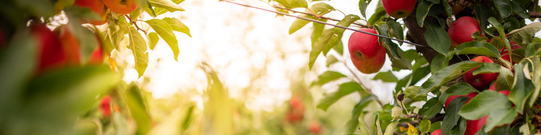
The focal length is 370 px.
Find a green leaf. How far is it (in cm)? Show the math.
Location: (447, 75)
Endpoints: (417, 93), (482, 62)
Span in pixels = √((482 − 417)² + (93 − 62)²) = 72 px
Real span ≈ 10.0 cm
Distance from the camera = focal length × real span / span in pixels = 370 × 10.0 / 72 = 51.4 cm
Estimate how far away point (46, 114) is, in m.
0.229
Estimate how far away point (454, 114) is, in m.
0.542
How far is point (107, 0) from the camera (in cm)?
41.7
